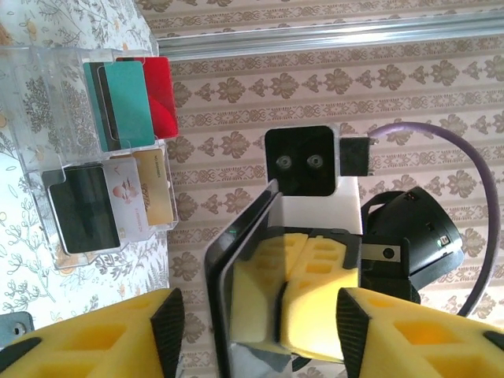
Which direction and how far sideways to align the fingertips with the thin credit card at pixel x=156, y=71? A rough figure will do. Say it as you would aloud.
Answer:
Left: one hundred eight millimetres.
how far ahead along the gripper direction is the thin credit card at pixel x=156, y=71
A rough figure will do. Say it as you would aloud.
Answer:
Two hundred seventy-eight millimetres.
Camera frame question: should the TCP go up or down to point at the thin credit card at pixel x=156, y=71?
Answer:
Up.
